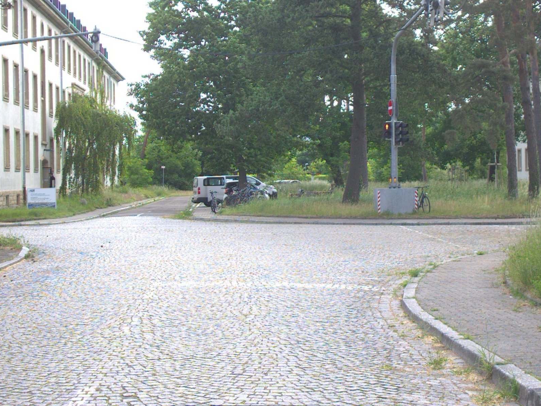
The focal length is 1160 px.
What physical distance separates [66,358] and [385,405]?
3.20 meters

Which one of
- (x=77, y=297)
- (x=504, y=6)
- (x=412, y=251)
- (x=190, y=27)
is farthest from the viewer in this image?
(x=190, y=27)

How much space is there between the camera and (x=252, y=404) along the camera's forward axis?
25.8 ft

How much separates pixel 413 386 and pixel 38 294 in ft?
26.4

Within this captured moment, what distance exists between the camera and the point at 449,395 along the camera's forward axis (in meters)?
8.35

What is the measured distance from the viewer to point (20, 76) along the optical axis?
5873cm

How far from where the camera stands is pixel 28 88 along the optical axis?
61.4 metres

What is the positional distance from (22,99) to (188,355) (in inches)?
2018

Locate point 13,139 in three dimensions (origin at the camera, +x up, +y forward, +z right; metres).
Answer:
(3.09, 56.76, -12.65)

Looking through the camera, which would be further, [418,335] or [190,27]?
[190,27]

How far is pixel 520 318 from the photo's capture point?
11.9m

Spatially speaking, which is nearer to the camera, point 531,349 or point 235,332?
point 531,349

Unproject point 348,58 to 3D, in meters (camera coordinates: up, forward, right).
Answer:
(5.75, 46.47, 3.13)

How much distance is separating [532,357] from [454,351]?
1.18m

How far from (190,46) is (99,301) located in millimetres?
50646

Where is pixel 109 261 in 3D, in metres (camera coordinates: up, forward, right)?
(-1.08, 21.49, -2.99)

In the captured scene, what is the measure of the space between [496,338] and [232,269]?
9.08 m

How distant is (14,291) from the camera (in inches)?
641

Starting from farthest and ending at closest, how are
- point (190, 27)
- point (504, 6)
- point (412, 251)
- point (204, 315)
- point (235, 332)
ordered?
point (190, 27) → point (504, 6) → point (412, 251) → point (204, 315) → point (235, 332)

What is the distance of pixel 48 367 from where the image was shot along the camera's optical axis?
9.33 metres

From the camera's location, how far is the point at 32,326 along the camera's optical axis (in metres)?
12.0

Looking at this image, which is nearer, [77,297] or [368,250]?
[77,297]

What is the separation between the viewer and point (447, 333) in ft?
36.2
